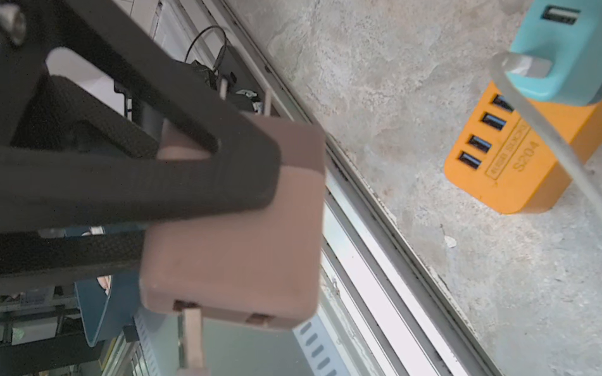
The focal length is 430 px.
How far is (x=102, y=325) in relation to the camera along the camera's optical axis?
2.219 feet

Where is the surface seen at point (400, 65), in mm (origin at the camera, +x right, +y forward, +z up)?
(67, 349, 82)

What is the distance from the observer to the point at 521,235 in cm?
28.9

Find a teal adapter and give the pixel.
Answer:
(577, 44)

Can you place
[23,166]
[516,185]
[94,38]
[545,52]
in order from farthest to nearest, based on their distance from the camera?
1. [516,185]
2. [545,52]
3. [94,38]
4. [23,166]

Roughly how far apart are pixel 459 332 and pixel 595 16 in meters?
0.192

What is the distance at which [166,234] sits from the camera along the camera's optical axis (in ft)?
0.304

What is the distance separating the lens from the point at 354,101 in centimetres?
38.0

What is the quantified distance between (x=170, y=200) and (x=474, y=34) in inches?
10.81

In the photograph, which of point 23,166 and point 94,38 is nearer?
point 23,166

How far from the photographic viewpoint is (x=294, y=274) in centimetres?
9.9

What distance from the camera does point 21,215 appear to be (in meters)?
0.073

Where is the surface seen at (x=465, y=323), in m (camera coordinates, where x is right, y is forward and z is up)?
(0.104, 0.315, -0.086)

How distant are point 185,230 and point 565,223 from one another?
243mm

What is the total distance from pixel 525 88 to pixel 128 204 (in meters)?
0.188

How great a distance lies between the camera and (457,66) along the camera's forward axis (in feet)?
1.043

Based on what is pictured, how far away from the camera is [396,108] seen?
1.149 ft

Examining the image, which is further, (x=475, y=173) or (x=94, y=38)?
(x=475, y=173)
